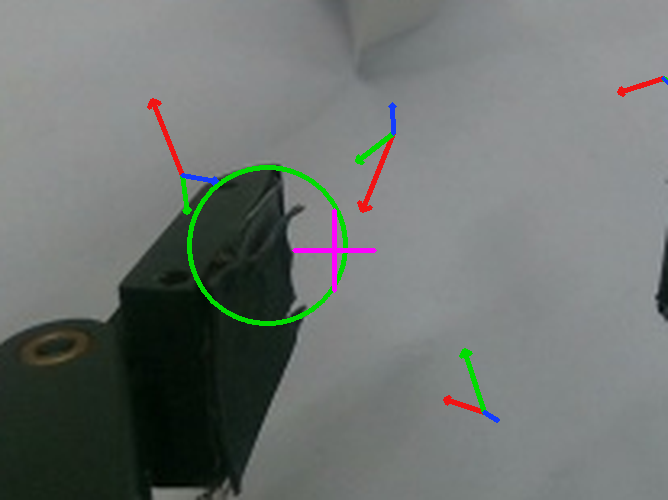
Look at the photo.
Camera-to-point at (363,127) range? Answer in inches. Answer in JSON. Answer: {"estimate_in": 7.0}
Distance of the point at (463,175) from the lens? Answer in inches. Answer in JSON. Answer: {"estimate_in": 6.7}
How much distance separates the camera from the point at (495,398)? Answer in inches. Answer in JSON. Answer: {"estimate_in": 5.5}
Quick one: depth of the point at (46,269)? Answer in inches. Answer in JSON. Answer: {"estimate_in": 6.2}
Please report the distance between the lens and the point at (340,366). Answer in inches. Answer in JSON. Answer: {"estimate_in": 5.7}
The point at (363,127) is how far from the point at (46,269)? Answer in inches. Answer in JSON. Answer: {"estimate_in": 3.1}
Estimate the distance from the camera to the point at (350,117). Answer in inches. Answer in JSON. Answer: {"estimate_in": 7.1}
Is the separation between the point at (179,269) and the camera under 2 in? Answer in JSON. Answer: {"estimate": false}
